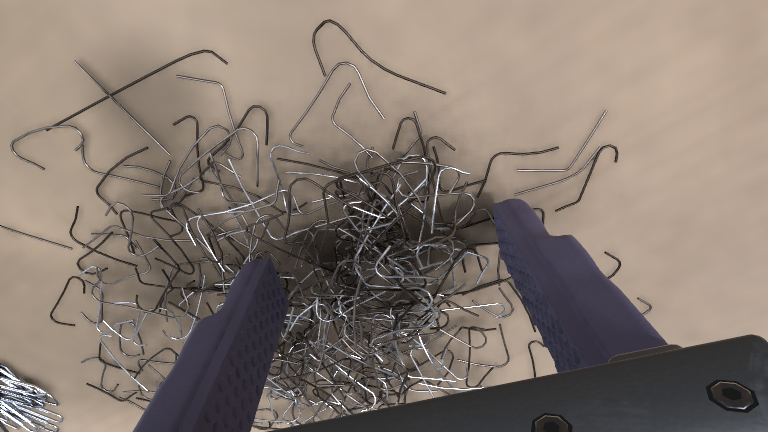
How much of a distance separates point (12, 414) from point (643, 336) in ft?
0.975

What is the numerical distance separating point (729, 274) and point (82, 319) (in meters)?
0.264

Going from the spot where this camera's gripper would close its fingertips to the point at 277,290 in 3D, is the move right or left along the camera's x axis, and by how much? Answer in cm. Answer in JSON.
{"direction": "left", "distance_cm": 3.6}

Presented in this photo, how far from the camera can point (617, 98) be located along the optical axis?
0.140 m

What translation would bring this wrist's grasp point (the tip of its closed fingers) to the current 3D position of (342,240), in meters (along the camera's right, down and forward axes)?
(-0.015, -0.005, 0.005)

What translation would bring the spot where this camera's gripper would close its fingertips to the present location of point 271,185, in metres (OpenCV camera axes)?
(-0.041, -0.024, 0.011)

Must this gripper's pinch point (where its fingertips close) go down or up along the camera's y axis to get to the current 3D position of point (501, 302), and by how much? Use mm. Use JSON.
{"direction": "down", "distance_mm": 21}

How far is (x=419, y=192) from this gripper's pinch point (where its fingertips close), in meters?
0.024

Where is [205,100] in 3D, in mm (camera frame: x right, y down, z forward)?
(-59, -38, 151)

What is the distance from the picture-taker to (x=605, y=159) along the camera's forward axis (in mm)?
149

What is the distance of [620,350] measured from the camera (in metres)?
0.078

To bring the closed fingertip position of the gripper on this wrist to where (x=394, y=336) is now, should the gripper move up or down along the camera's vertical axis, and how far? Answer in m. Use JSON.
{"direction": "down", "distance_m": 0.031}

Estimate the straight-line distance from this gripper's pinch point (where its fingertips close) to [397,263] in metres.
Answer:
0.006

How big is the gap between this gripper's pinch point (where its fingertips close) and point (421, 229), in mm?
15

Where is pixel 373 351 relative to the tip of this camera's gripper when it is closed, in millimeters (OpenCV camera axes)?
(-4, 36, 14)

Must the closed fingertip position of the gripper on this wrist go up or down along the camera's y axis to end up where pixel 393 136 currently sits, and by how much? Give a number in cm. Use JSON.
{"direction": "up", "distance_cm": 4.0}

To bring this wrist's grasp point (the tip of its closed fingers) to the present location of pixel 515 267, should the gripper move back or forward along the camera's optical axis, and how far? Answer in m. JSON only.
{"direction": "back", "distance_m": 0.024}

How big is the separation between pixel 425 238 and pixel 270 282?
5.8cm

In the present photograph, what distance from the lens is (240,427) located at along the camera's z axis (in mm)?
106

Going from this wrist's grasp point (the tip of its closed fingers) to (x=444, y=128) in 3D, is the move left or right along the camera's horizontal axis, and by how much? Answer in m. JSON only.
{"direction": "right", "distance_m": 0.019}
